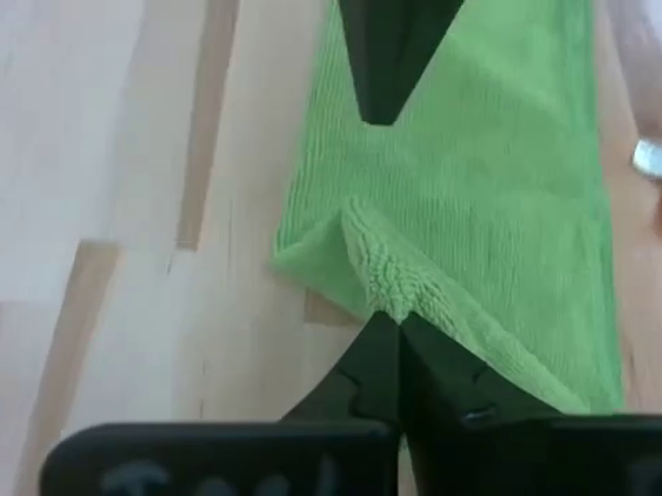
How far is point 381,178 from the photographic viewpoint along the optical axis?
0.666ft

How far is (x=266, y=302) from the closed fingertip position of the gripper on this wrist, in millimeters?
78

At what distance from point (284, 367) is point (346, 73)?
5.69 inches

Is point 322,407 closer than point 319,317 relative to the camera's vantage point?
Yes

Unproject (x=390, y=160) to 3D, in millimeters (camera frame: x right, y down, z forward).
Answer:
(28, -41, 208)

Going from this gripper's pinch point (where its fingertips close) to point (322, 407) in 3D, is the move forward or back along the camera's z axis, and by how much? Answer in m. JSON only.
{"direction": "back", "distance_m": 0.047}

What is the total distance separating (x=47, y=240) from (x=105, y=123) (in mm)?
56

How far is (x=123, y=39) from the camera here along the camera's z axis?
0.692 feet

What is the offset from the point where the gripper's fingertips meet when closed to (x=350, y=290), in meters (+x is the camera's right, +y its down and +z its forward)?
(-0.007, -0.002, 0.069)

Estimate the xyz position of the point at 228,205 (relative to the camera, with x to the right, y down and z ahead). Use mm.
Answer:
(-42, -17, 188)

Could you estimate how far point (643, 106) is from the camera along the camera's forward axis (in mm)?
248

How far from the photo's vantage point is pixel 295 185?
0.20 m

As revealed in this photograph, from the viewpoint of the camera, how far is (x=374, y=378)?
2.75 inches

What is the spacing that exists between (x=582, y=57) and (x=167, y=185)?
0.24 meters

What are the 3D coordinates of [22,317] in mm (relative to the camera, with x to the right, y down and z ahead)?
(-108, 25, 160)

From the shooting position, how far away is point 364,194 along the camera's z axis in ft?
0.65

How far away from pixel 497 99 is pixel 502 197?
5.9 cm

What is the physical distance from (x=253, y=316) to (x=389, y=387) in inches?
4.42

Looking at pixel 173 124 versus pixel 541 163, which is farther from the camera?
pixel 541 163

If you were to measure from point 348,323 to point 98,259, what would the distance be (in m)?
0.10

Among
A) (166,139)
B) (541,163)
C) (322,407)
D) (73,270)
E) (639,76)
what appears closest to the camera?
(322,407)

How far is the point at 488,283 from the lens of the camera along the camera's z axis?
0.630 ft

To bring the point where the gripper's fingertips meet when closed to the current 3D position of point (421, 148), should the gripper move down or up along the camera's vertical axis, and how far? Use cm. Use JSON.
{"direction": "up", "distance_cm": 6.7}

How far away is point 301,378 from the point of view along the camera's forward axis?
16.6 cm

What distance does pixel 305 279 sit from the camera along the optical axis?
0.591 feet

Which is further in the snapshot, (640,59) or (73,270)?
(640,59)

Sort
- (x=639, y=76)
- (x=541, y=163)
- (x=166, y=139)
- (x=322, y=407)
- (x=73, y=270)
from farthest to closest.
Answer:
(x=639, y=76)
(x=541, y=163)
(x=166, y=139)
(x=73, y=270)
(x=322, y=407)
